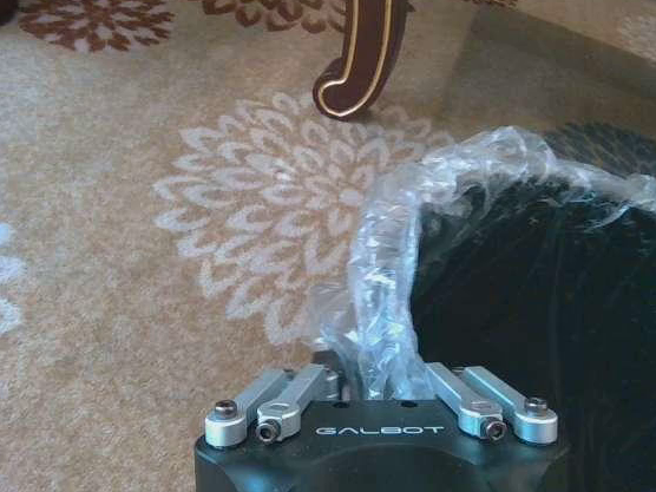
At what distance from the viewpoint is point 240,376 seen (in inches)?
16.46

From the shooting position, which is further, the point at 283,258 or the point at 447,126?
the point at 447,126

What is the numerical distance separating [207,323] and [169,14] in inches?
22.67

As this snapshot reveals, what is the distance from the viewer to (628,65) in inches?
39.25

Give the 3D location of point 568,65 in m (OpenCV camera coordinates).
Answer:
(0.493, -0.370, 0.941)

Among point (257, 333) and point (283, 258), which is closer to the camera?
point (257, 333)

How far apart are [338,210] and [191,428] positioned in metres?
0.296

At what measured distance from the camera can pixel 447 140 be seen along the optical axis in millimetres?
698

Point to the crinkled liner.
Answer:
[433,225]

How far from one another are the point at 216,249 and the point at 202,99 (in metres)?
0.262

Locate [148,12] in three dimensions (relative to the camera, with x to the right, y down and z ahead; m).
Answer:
(-0.291, -0.378, 0.762)

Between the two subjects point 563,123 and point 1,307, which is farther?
point 563,123

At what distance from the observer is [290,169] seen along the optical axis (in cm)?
59.7

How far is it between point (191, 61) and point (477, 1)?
2.295ft

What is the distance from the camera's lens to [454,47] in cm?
88.8

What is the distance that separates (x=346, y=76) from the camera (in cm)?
63.0

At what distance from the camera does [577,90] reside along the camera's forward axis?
2.887 feet

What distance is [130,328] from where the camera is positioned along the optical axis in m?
0.427
